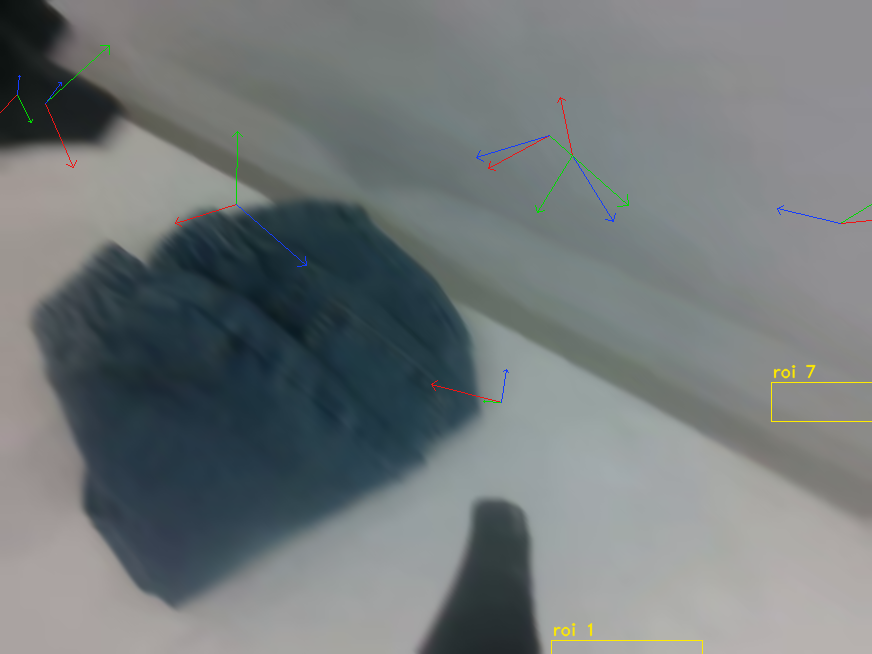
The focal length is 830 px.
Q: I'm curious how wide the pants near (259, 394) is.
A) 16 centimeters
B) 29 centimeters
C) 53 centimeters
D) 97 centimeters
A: B
